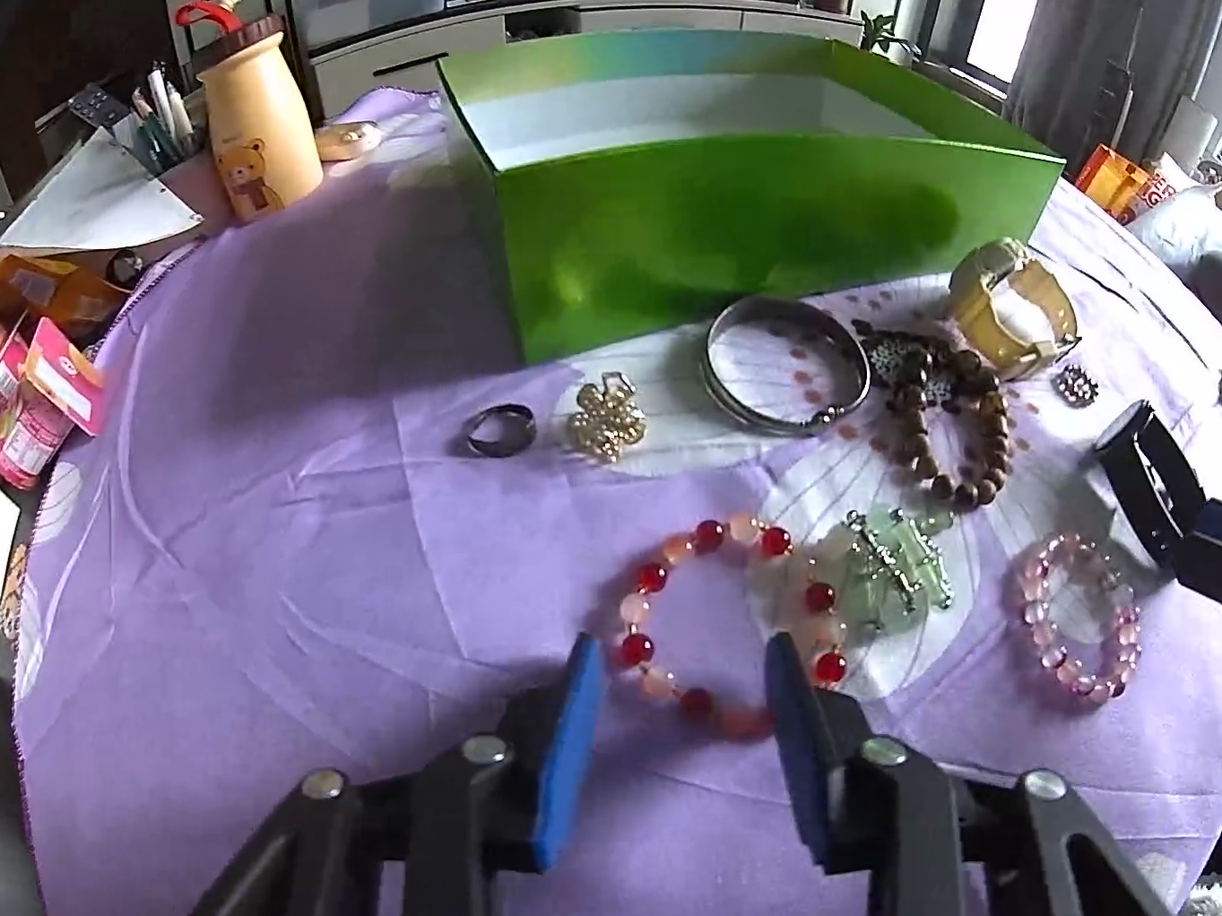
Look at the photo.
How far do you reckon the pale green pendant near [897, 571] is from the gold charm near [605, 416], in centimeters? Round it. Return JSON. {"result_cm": 9}
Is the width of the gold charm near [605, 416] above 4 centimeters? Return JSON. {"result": false}
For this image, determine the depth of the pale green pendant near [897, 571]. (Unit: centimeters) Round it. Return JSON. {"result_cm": 14}
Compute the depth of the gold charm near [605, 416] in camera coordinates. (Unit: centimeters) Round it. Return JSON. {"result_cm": 16}
